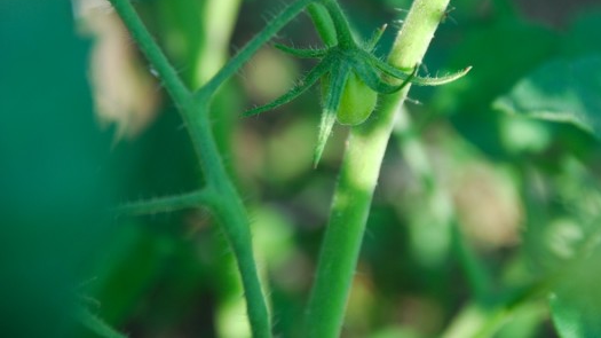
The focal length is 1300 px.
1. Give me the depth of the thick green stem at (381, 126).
22.7 centimetres
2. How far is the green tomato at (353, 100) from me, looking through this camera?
21.3 centimetres
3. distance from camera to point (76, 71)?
17.9 centimetres
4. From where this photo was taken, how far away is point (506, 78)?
31.2 centimetres
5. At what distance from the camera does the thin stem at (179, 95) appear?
21.1 centimetres
